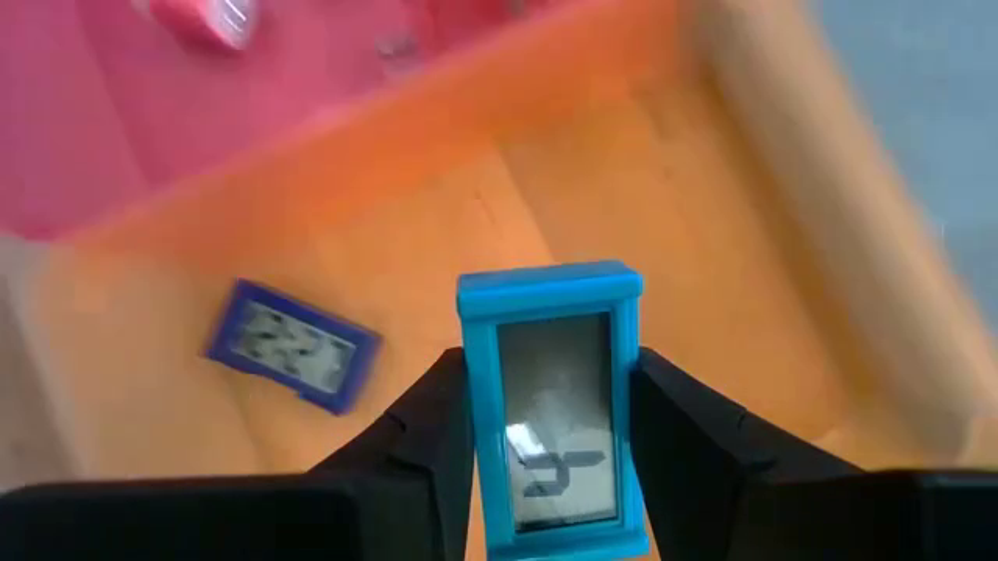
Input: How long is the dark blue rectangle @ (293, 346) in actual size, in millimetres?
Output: 64 mm
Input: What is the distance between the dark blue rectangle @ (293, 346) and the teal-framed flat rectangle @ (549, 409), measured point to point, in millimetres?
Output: 139 mm
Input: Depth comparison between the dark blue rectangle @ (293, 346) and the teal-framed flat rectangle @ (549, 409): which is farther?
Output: the dark blue rectangle
